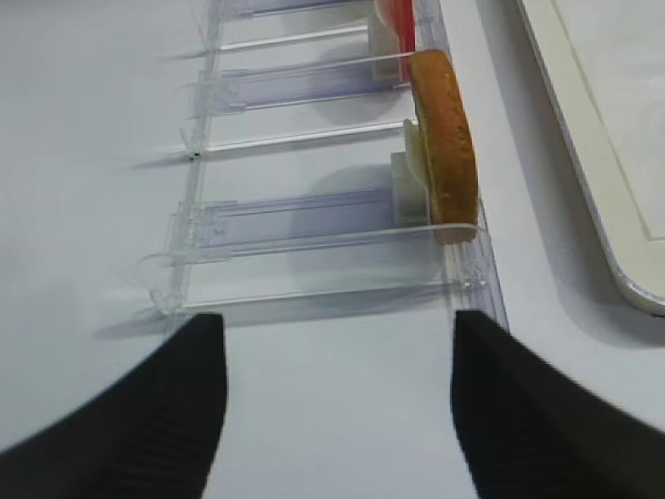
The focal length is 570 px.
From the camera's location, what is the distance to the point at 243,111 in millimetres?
402

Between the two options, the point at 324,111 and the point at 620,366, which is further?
the point at 324,111

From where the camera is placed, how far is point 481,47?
1.320 feet

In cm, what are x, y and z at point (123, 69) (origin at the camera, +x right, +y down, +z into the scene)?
(-16.0, -13.8, 43.3)

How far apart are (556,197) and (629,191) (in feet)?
0.125

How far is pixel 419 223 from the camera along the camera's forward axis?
32.3 centimetres

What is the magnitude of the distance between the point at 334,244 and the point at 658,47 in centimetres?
25.8

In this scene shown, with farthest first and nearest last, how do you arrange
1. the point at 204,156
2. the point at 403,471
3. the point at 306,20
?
the point at 306,20 > the point at 204,156 > the point at 403,471

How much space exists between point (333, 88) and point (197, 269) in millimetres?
162

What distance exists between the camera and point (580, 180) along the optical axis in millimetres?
325

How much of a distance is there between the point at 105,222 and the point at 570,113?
0.299 meters

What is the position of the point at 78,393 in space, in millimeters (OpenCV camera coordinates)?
(-138, 78, 317)

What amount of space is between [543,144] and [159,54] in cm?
29.2

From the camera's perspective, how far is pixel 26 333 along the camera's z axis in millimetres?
338

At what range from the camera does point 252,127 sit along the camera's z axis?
393 mm

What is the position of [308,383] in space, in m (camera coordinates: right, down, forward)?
(-0.012, 0.069, 0.301)

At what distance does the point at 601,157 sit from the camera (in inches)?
12.90

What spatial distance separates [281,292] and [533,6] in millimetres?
266

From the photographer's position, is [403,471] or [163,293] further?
[163,293]

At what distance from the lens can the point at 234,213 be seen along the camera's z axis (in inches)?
14.14

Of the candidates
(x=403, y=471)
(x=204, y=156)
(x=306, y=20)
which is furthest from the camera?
(x=306, y=20)

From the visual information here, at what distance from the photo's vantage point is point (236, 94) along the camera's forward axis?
1.346ft

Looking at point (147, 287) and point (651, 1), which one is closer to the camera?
point (147, 287)
